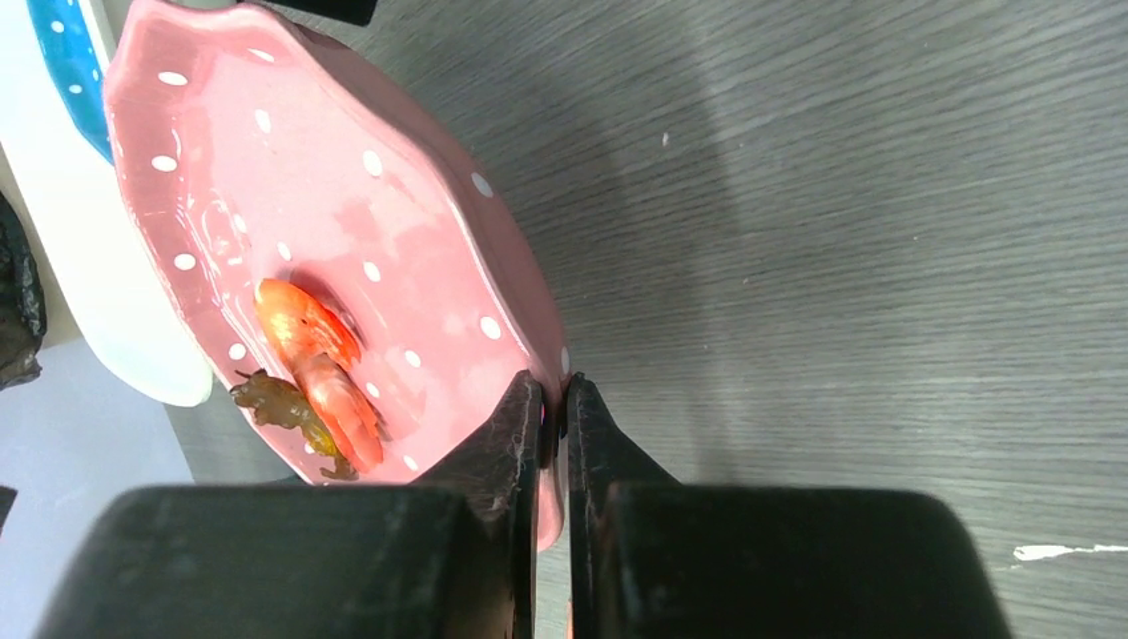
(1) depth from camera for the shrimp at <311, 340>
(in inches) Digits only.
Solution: 7.6
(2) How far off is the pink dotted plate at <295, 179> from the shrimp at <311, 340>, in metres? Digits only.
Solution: 0.054
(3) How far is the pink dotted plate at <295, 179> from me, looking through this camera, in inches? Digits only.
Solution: 6.6
